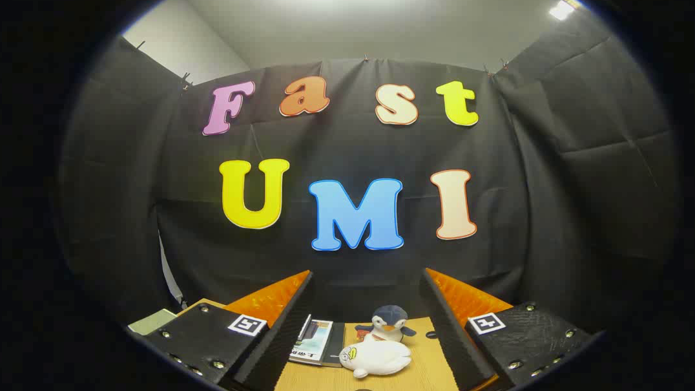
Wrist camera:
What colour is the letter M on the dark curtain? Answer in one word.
Blue
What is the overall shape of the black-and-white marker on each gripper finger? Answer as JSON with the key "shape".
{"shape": "square"}
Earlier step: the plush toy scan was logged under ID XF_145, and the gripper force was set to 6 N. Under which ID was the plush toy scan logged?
The plush toy scan was logged under ID XF_145.
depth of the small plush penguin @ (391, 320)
About 45.7 centimetres.
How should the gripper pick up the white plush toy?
Close the jaws gently around its soft body and lift it slowly so that it doesn't slip or get squashed.
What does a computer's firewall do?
It monitors network traffic and blocks connections that its rules don't allow.
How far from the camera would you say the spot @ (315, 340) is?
About 49.2 centimetres.
